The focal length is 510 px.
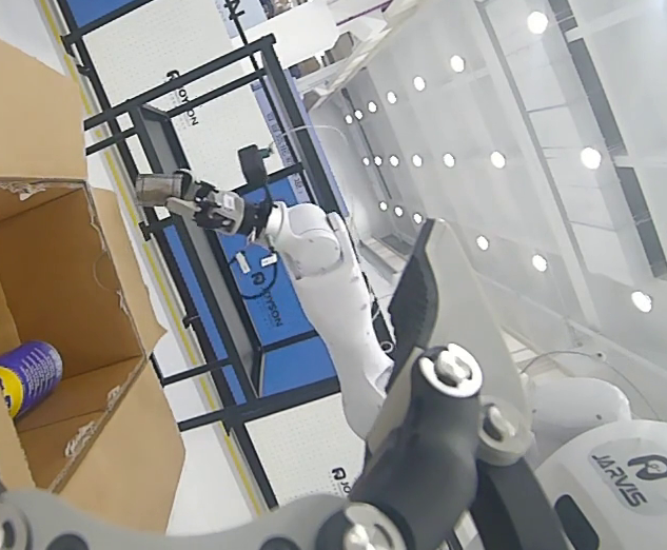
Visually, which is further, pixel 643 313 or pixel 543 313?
pixel 543 313

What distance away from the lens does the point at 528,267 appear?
6.427m

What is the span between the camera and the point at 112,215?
2.088ft

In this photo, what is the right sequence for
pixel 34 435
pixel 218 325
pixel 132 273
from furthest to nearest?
pixel 218 325, pixel 132 273, pixel 34 435

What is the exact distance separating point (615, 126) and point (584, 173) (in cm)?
48.9

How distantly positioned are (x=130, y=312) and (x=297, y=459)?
3.243 meters

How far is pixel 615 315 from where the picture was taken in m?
5.885

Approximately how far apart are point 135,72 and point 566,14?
3.979m

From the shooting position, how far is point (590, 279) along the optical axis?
592.0 cm

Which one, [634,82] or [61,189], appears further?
[634,82]

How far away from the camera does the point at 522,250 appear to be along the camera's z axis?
20.922ft

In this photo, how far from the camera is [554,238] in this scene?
594.3 centimetres

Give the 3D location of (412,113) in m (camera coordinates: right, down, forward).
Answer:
(0.975, -1.984, 6.526)

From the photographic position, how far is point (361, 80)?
647.2 cm

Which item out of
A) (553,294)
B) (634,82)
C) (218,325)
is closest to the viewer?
(218,325)

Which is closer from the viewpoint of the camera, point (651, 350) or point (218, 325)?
point (218, 325)

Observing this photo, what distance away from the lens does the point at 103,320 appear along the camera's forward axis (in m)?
0.585

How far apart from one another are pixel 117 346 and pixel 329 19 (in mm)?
4948

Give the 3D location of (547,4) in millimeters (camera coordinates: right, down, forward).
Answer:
(1938, -2443, 4928)

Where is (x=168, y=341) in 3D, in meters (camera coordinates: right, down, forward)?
(-1.015, 0.440, 3.129)

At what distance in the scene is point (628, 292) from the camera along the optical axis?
5.767 metres

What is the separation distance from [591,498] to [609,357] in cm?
597.2

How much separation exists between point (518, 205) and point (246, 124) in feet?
12.952
